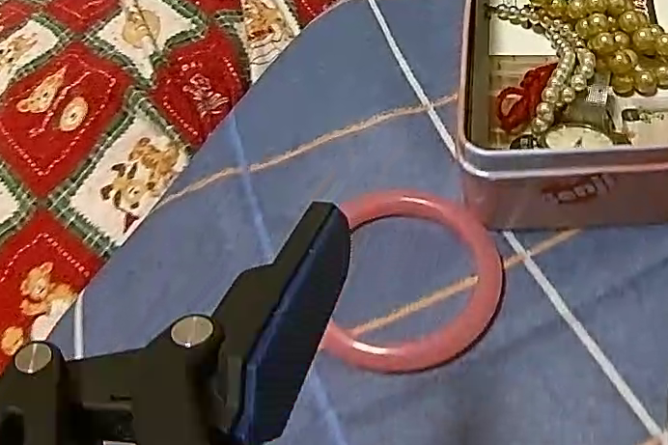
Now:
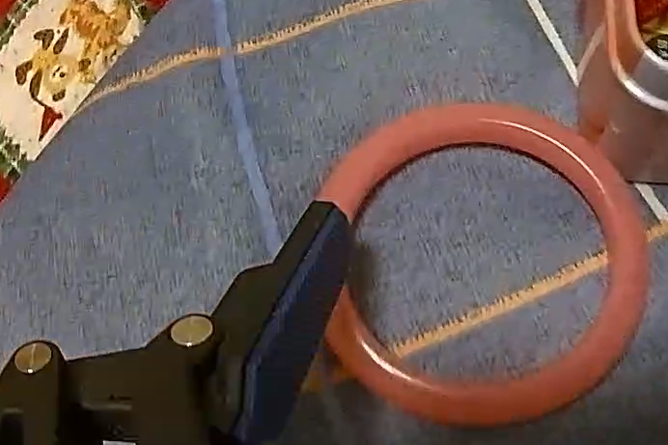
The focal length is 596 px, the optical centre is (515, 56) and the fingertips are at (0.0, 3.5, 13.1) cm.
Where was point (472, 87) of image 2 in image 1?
[399, 179]
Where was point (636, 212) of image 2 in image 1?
[496, 249]
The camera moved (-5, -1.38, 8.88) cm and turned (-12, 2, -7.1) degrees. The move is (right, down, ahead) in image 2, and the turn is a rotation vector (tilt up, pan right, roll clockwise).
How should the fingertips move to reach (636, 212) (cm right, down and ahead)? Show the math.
Same point in image 1: (496, 249)
Lens distortion: small
Corrected for the turn = (496, 249) rotated by (12, -2, 7.1) degrees = (461, 114)
Parallax in x = 461 − 636 = -175 px
Pixels from centre = 461 − 515 = -54 px
Depth = (focal length × move right − pixels from centre × move ahead) ÷ parallax = (596 × (-5) − (-54) × 8.88) ÷ (-175) = (-2980 − (-479.52)) ÷ (-175) = -2500.48 ÷ (-175) = 14.3 cm
Right of the camera ≈ 3.0 cm
Down from the camera ≈ 3.9 cm
From the fingertips = (right, down, depth) − fingertips = (3.0, 3.9, 14.3) − (0.0, 3.5, 13.1) = (3.0, 0.4, 1.2) cm
If I closed now, would that point be between the fingertips? maybe
